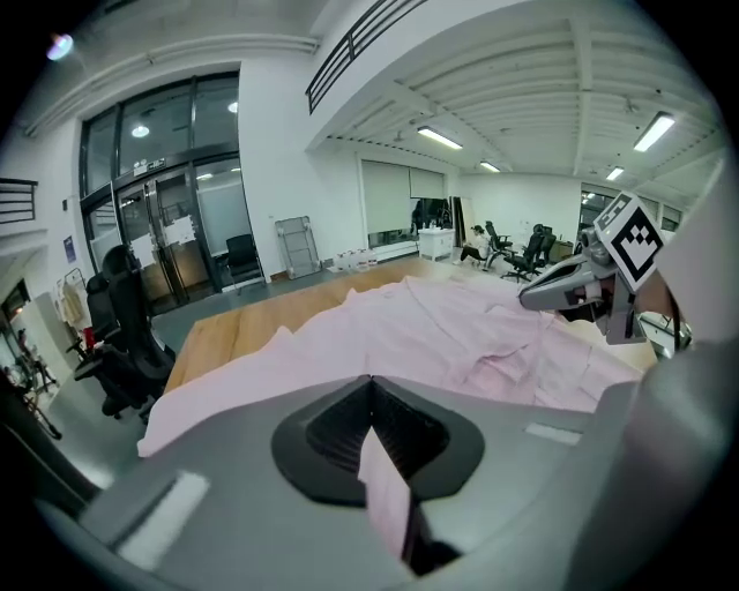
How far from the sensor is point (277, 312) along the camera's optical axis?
47.6 centimetres

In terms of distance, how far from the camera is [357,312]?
16.63 inches

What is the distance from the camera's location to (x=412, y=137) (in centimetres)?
290.2

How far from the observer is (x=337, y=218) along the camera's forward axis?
3479 mm

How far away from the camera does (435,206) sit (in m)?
5.19

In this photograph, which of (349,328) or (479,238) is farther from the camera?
(479,238)

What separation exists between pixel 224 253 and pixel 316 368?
3.69m

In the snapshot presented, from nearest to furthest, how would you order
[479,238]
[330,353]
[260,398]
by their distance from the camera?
1. [260,398]
2. [330,353]
3. [479,238]

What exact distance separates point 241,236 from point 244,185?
3.007ft

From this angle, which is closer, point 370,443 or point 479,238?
point 370,443

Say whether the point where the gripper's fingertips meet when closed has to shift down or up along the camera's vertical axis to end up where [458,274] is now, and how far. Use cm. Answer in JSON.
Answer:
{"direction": "up", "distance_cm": 12.4}

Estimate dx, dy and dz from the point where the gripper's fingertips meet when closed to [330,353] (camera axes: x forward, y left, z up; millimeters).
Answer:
(188, 73, -57)

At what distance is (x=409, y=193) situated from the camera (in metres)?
4.49

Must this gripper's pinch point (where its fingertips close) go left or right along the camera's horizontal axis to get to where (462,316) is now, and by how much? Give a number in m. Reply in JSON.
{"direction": "right", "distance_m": 0.206}

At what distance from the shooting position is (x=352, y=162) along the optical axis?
3.22 meters

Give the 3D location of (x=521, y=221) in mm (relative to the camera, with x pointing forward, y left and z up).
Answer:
(4119, -4758, 2199)

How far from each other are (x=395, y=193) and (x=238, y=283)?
426.7cm

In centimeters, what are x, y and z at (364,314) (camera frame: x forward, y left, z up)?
(41.3, 0.7, -5.4)

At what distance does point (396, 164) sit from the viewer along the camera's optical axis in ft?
12.91

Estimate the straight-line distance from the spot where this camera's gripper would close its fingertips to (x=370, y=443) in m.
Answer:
0.12

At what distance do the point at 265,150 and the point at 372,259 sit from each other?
310.5 cm

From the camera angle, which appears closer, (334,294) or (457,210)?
(334,294)

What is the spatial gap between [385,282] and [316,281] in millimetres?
2601

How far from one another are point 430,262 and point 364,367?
2.199 ft

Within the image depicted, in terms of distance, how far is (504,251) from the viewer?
412.1cm

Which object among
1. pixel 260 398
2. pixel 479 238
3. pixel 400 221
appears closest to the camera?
pixel 260 398

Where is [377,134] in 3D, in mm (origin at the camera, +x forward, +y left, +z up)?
(2751, -193, 3131)
